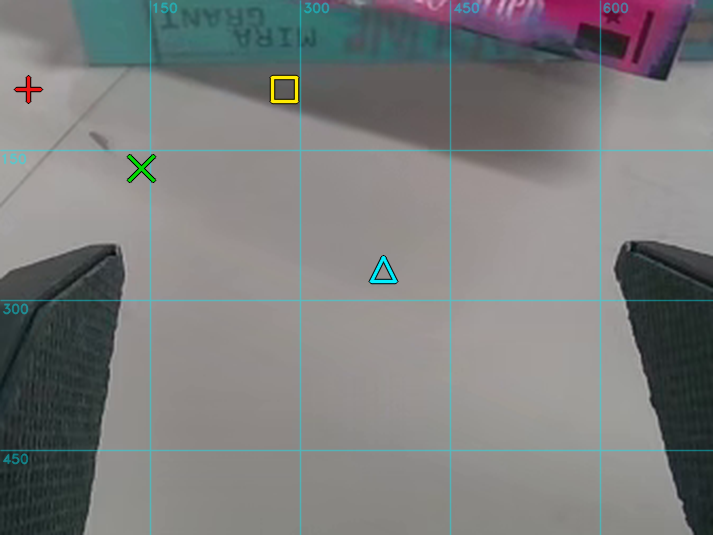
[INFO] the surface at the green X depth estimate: 27 cm
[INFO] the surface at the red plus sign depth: 29 cm
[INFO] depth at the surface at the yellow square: 29 cm
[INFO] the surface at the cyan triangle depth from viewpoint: 25 cm
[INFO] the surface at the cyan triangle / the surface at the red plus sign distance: 15 cm
